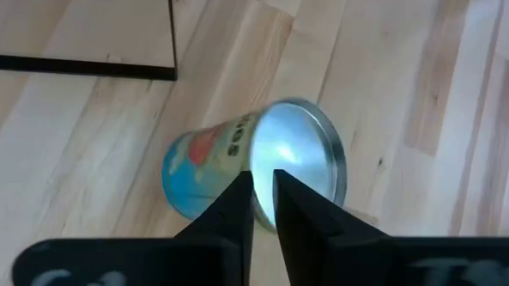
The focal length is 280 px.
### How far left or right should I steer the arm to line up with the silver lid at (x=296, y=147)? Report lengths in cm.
1.6 right

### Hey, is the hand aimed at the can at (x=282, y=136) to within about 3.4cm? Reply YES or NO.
YES

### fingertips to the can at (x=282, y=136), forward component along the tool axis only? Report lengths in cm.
1.7

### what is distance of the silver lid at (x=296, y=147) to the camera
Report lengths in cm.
12.4

